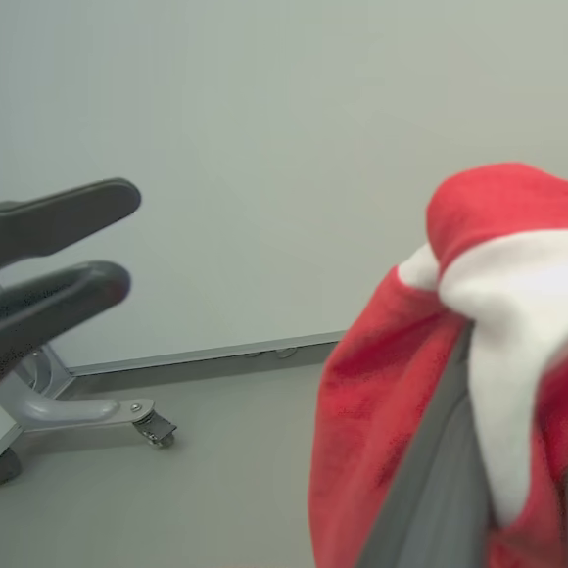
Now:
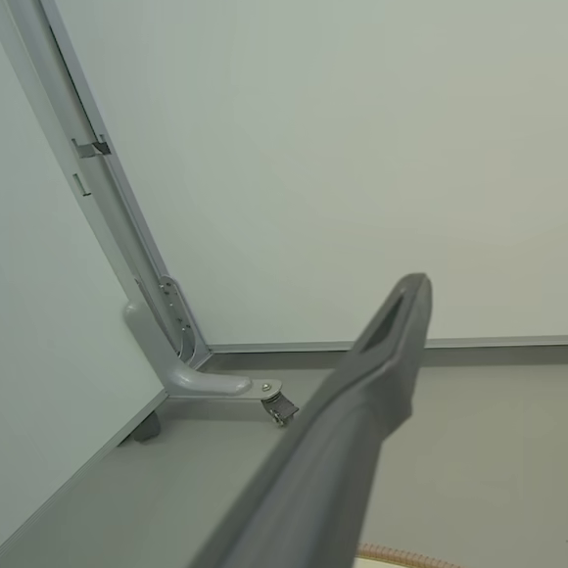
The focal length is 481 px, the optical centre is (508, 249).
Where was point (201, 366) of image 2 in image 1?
[62, 393]
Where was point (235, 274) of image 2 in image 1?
hidden
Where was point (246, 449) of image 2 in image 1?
[120, 478]
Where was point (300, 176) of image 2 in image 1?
[143, 169]
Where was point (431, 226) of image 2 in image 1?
[304, 214]
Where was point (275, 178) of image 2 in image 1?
[115, 174]
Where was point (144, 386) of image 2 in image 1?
out of view
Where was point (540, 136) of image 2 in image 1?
[410, 109]
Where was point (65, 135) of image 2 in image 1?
out of view
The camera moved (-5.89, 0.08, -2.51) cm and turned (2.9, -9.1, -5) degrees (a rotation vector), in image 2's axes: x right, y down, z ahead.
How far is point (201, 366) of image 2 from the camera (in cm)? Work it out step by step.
In image 1: (62, 393)
Lens distortion: too large to triangulate
Depth: about 94.6 cm
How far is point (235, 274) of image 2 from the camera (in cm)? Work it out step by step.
In image 1: hidden, so can't triangulate
Depth: about 86.2 cm
